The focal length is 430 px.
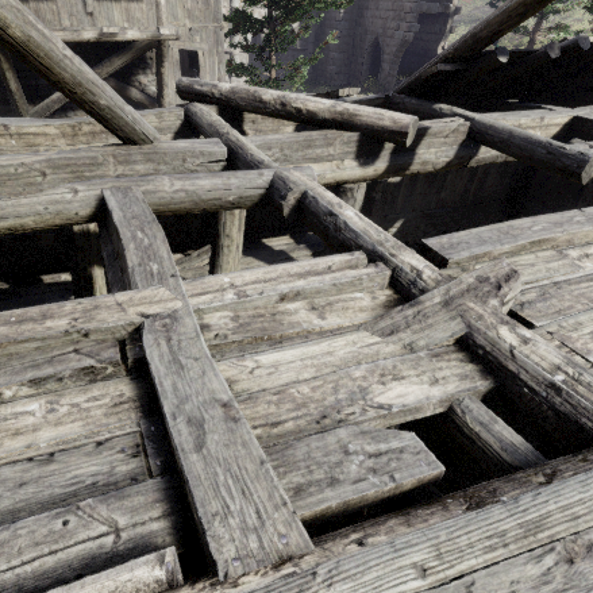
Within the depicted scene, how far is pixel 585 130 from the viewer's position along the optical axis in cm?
913

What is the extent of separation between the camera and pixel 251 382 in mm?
2668

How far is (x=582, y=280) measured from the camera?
3903 mm

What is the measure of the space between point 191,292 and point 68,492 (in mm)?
1628

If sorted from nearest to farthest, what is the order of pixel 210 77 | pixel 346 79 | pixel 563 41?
pixel 563 41 < pixel 210 77 < pixel 346 79

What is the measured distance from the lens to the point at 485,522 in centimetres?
179

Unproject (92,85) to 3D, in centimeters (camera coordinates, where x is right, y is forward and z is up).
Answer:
(-248, 512, 253)

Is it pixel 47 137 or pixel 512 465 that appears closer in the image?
pixel 512 465

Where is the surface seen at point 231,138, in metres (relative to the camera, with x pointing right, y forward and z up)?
(-1.05, 6.78, 2.42)

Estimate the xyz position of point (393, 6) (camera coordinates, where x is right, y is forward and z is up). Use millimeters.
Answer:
(5178, 26284, 16139)

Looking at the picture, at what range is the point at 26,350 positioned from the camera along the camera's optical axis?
2577 mm

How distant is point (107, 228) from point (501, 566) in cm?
453

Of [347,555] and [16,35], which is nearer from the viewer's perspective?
[347,555]

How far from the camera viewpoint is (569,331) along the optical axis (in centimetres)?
323

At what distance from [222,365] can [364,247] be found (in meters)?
1.87

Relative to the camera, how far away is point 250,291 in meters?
3.24

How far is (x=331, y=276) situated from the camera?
346 cm

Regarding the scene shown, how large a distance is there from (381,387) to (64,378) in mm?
1941

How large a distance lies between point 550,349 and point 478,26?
7.58 meters

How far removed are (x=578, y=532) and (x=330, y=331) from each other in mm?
1752

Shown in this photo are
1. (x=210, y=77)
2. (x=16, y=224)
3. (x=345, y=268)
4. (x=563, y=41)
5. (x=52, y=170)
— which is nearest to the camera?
(x=345, y=268)

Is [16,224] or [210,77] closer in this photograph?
[16,224]

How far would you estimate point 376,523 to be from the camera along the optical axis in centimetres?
180
